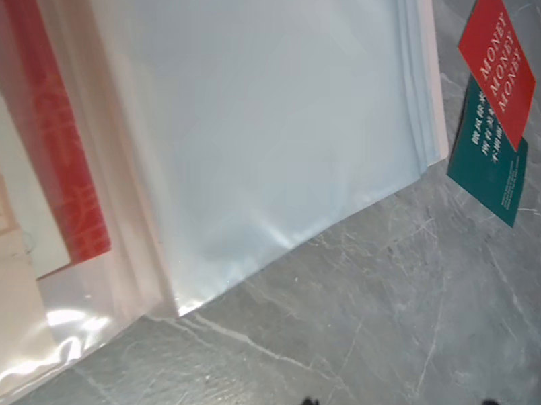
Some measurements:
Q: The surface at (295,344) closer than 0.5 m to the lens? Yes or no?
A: Yes.
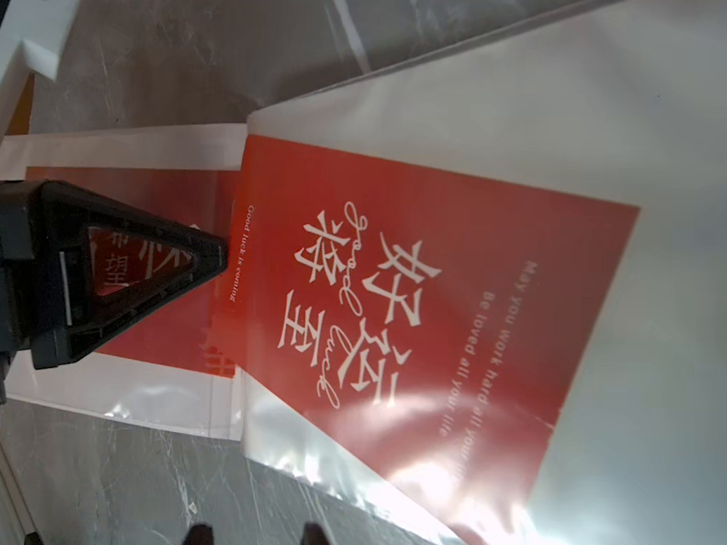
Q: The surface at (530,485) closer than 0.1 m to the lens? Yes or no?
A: No.
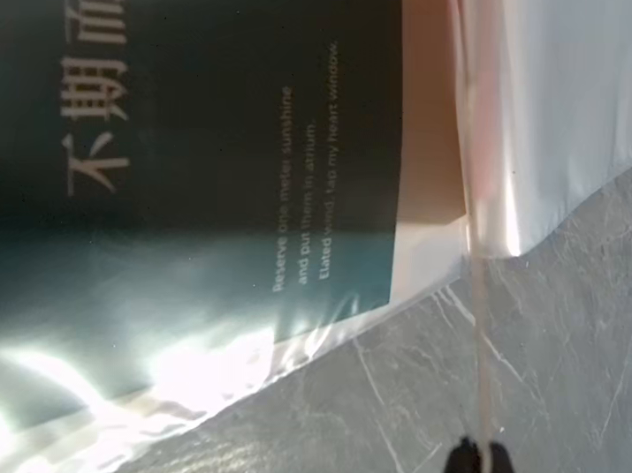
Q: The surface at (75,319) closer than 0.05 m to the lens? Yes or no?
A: No.
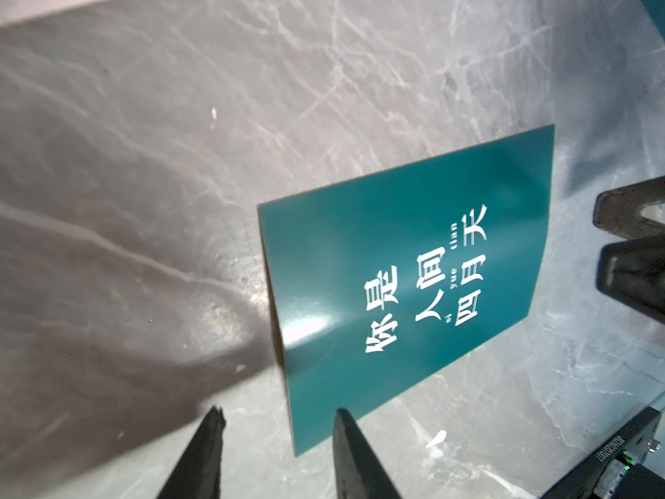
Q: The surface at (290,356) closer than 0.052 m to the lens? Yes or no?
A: No.
